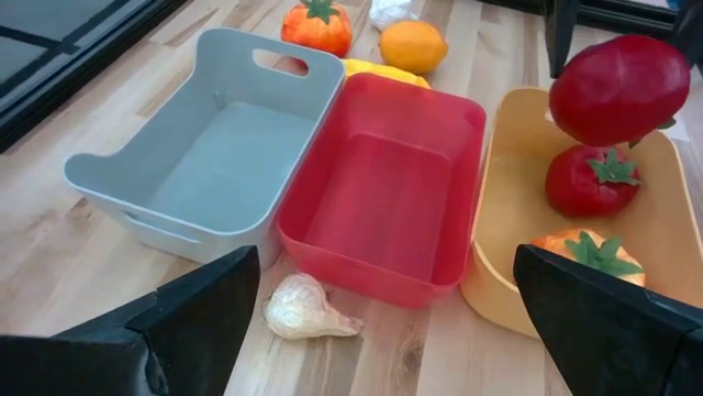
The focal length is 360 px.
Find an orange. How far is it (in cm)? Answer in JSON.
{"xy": [413, 44], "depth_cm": 39.7}
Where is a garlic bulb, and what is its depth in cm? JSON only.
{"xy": [301, 317], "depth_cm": 22.6}
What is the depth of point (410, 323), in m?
0.263
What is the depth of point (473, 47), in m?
0.484
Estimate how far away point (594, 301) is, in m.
0.075
